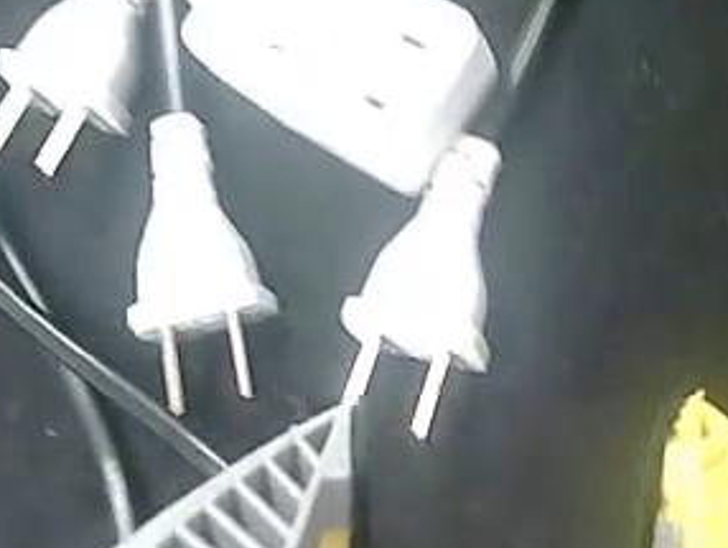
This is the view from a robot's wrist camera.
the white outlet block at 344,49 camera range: 192 mm
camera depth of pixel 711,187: 190 mm
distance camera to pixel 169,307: 203 mm
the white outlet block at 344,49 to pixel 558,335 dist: 60 mm
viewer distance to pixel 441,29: 189 mm
